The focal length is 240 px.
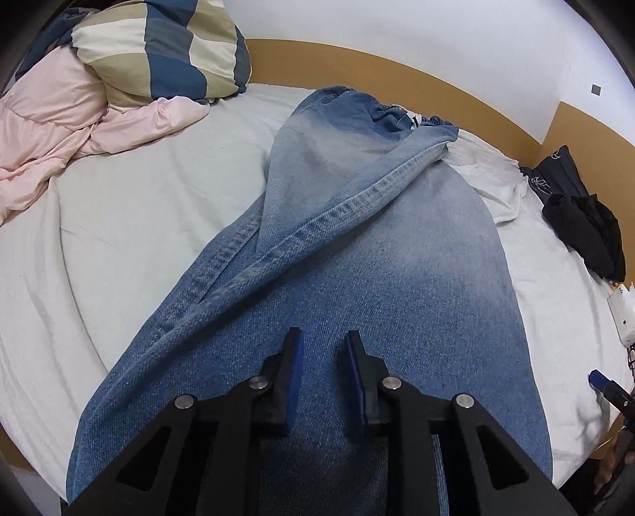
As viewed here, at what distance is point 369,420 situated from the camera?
0.063 m

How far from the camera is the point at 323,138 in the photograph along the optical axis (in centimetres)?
32.1

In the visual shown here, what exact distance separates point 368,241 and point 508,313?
0.130 meters

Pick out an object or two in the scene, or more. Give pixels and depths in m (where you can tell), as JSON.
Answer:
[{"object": "crumpled white cloth", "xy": [488, 175], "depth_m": 0.505}, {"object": "striped pillow", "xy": [159, 52]}, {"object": "pink duvet", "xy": [52, 119]}]

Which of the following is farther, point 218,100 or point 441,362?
point 218,100

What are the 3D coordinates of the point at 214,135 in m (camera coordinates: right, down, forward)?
(-0.165, -0.216, 0.318)

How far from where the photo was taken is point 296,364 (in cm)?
9.2

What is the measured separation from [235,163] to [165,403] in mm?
258

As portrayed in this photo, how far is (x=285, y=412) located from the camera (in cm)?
6.6

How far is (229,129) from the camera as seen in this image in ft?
1.117

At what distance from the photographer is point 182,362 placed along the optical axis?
100mm

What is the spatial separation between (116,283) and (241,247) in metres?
0.098

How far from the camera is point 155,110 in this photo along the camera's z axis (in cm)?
26.6

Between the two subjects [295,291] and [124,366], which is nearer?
[124,366]

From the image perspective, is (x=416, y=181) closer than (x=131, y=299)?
No

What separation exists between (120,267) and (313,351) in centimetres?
15.2

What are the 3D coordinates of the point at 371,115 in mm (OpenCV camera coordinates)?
(136, -398, 519)

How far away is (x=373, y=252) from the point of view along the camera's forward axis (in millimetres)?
172
